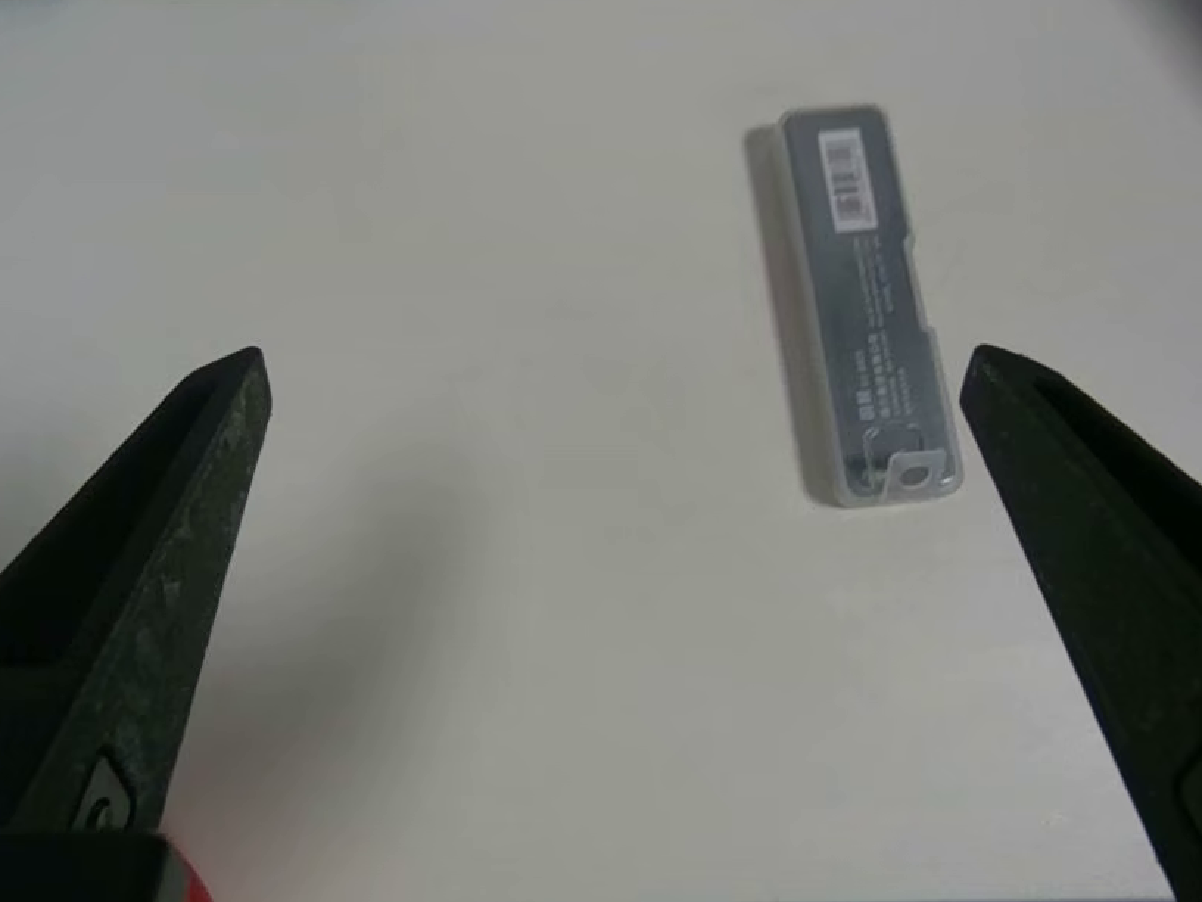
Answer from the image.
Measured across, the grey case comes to 3.4 cm.
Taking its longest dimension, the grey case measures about 12.4 cm.
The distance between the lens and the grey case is 28.5 cm.
